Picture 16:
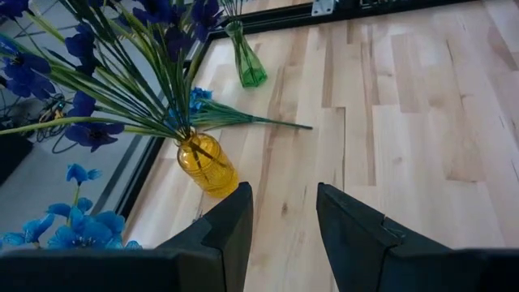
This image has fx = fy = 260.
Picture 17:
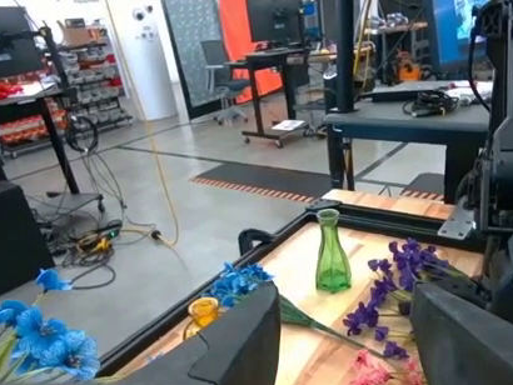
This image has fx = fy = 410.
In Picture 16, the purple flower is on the left.
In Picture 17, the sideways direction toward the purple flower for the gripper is right.
